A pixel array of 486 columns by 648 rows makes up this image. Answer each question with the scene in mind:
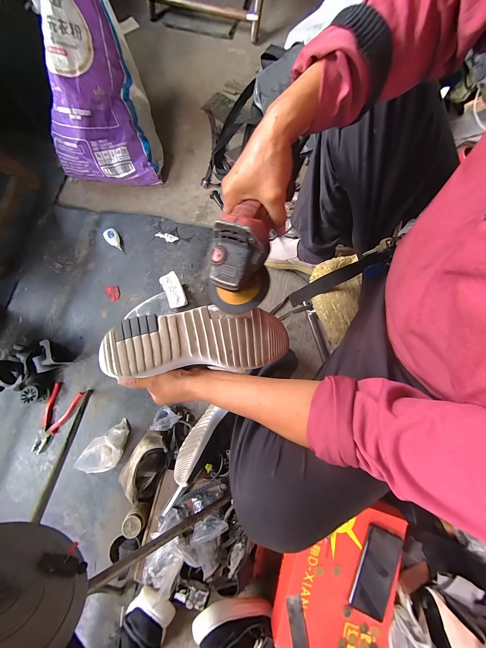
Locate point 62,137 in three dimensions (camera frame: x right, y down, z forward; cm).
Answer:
(-50.3, -52.0, 64.7)

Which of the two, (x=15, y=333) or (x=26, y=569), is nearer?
(x=26, y=569)

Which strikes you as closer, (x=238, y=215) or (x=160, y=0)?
(x=238, y=215)

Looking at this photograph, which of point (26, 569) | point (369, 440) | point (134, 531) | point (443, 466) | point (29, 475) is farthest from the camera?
point (29, 475)

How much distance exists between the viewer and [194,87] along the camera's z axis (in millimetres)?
881

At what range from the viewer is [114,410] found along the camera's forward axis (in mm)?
655

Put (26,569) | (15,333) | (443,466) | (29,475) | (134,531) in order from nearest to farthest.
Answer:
(443,466) → (26,569) → (134,531) → (29,475) → (15,333)

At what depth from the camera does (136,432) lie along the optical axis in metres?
0.656

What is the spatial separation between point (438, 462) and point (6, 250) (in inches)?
42.72

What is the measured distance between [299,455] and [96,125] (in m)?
0.938

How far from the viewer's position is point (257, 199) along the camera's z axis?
299 millimetres

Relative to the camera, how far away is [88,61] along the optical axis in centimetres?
57.7

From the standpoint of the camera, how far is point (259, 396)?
0.303 meters

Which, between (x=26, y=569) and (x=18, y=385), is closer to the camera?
(x=26, y=569)

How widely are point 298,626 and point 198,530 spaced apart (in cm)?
26.4

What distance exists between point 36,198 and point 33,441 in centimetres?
75.7

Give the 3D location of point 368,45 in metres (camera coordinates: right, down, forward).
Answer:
(0.121, -0.268, 0.227)

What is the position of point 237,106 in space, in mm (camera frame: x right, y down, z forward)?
(-19, -812, 873)

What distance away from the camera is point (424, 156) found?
34.1 cm

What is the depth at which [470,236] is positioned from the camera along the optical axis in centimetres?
19.3

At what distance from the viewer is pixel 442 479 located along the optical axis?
0.585 ft

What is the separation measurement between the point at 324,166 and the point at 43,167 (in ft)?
2.935

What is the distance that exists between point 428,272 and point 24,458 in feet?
3.179
